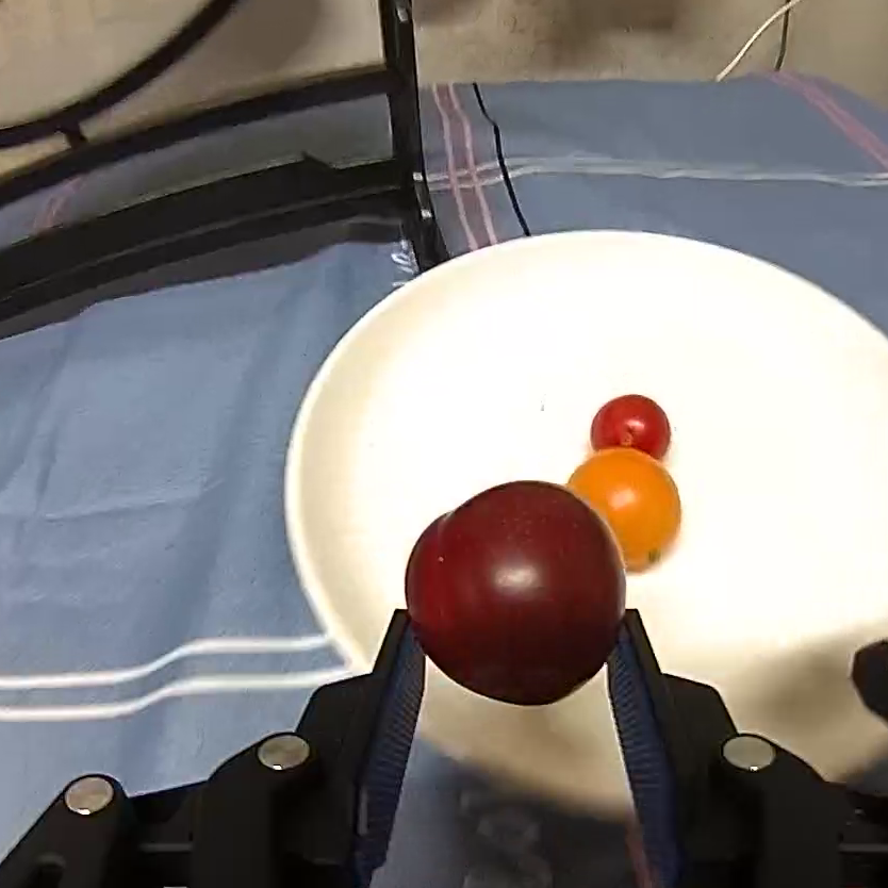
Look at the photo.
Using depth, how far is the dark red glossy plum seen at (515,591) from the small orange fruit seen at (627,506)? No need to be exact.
105mm
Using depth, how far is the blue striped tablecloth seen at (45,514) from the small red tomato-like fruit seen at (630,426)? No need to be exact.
254mm
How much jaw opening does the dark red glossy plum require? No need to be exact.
38mm
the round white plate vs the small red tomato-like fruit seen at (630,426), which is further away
The round white plate
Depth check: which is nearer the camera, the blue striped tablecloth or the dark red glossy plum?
The dark red glossy plum
